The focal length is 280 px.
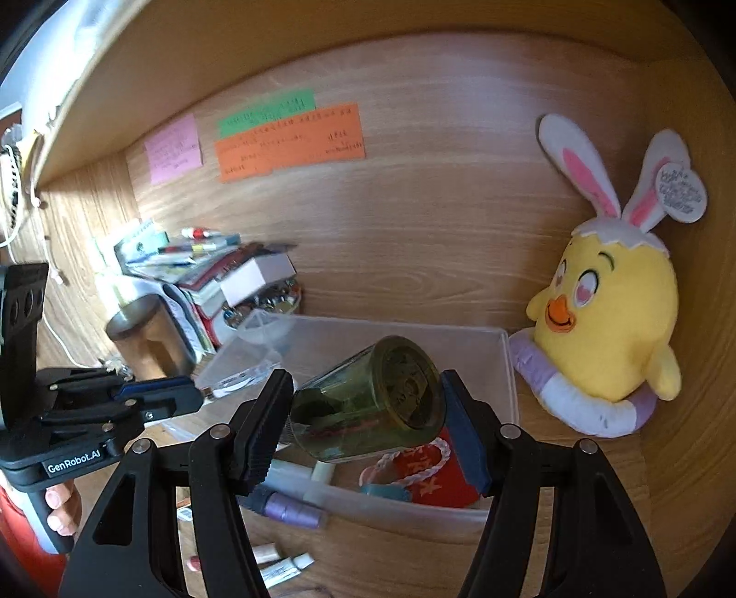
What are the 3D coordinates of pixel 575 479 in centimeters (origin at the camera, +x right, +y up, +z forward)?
(5.6, -4.6, 4.9)

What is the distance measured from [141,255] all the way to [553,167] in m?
0.582

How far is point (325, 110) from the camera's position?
0.814ft

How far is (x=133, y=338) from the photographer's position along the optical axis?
0.787ft

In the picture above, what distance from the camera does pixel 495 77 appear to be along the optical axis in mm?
181

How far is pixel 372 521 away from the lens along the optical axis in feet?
0.553

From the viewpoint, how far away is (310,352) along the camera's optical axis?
0.304 meters

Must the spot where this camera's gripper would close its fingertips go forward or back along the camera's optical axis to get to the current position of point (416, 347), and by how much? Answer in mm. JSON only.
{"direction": "back", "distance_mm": 19}

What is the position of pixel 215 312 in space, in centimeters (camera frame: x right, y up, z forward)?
(-19.8, -1.0, 34.6)

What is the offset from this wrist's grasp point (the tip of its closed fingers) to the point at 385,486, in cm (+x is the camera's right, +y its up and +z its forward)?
(1.4, -8.6, 3.5)

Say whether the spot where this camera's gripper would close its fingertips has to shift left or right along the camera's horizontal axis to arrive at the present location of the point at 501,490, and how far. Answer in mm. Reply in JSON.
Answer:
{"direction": "right", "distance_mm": 32}

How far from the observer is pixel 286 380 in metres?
0.110

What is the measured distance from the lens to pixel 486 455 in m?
0.066

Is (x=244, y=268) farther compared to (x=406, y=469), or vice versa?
(x=244, y=268)

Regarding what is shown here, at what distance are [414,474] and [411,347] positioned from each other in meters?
0.141

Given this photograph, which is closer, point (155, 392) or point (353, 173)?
point (155, 392)

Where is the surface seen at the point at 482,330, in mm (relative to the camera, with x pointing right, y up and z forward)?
(103, -23, 230)

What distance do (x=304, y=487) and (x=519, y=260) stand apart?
0.293 metres

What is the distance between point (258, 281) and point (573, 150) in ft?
1.156

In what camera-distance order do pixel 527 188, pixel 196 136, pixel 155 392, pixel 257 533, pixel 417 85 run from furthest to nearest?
1. pixel 196 136
2. pixel 527 188
3. pixel 417 85
4. pixel 257 533
5. pixel 155 392

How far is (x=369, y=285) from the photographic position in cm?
35.5

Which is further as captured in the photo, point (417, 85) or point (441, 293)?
point (441, 293)

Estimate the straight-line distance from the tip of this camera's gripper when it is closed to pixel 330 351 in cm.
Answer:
16.8

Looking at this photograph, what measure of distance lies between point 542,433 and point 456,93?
1.075 feet

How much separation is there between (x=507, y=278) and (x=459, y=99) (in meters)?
0.200

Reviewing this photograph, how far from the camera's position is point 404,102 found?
0.225 metres

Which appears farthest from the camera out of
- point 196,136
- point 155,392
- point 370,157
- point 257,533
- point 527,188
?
point 196,136
